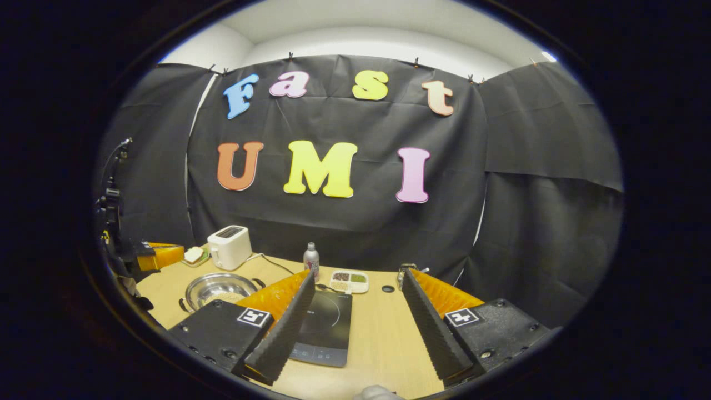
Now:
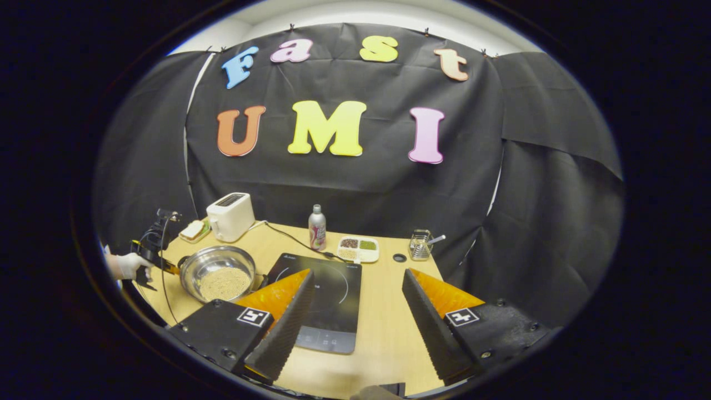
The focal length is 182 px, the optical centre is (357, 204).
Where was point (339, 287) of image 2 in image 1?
[331, 313]
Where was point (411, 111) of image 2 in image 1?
[399, 152]
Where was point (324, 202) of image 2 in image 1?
[317, 240]
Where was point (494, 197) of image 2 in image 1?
[479, 228]
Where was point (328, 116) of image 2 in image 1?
[321, 158]
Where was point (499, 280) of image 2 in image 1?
hidden
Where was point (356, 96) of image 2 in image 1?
[348, 137]
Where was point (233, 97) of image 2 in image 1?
[233, 129]
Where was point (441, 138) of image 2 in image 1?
[427, 177]
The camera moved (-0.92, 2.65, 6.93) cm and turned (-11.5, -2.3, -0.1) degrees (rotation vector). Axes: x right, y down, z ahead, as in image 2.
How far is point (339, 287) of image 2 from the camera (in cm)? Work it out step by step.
In image 1: (331, 313)
Lens distortion: too large to triangulate
Estimated depth ≈ 44.9 cm
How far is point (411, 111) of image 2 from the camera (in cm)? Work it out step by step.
In image 1: (399, 152)
Lens distortion: too large to triangulate
Estimated depth ≈ 70.8 cm
